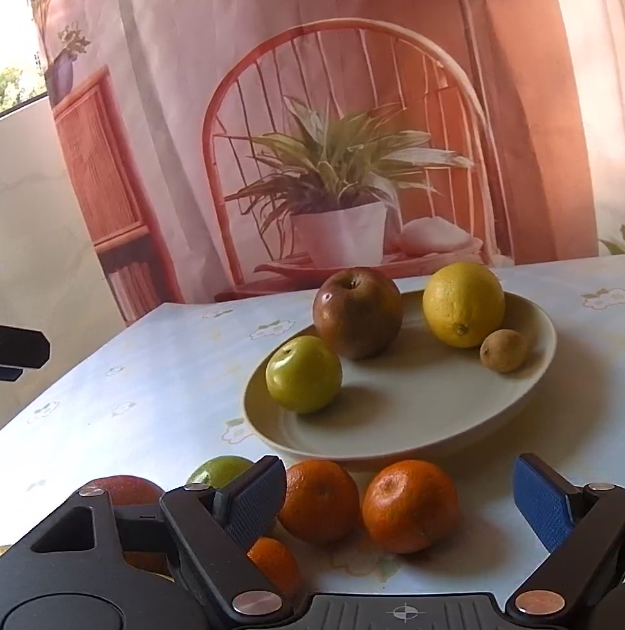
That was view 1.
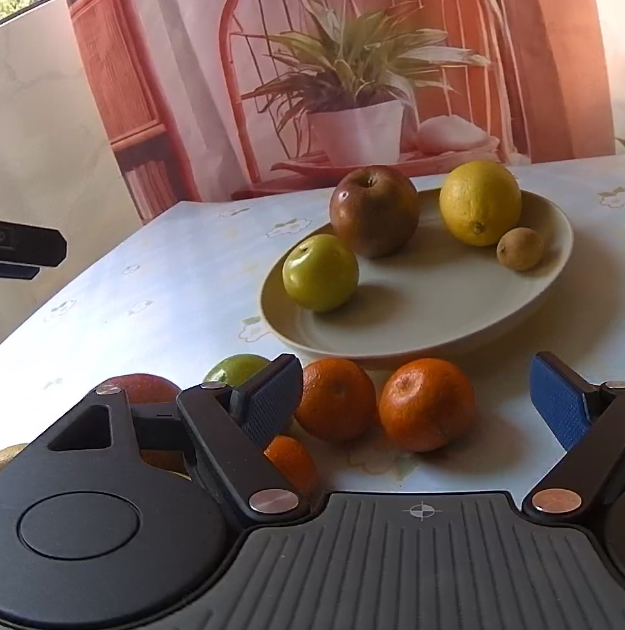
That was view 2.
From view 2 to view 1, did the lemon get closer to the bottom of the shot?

yes

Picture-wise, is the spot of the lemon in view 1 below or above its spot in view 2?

below

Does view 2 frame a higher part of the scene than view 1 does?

no

